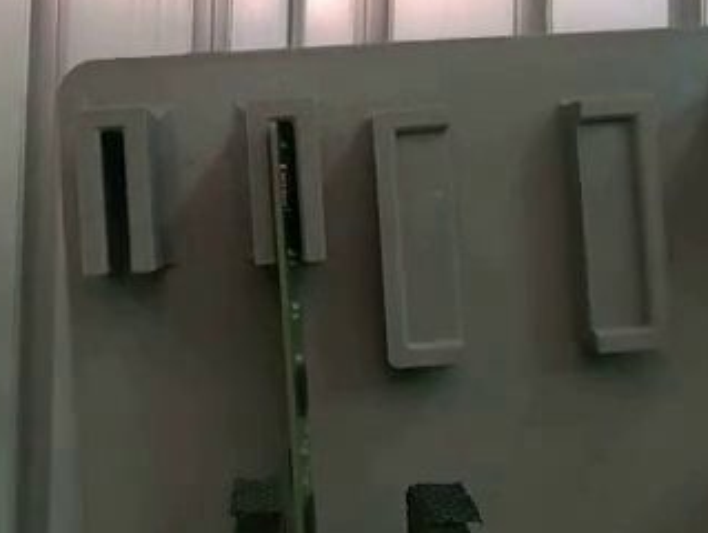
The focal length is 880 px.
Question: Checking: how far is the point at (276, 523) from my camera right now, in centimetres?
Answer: 13.9

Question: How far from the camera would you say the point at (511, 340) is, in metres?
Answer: 0.215

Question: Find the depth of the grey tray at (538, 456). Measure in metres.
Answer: 0.217

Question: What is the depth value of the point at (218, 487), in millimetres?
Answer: 210

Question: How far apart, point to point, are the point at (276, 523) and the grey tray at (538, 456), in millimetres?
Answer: 96

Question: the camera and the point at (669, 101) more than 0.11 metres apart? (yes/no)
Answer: yes

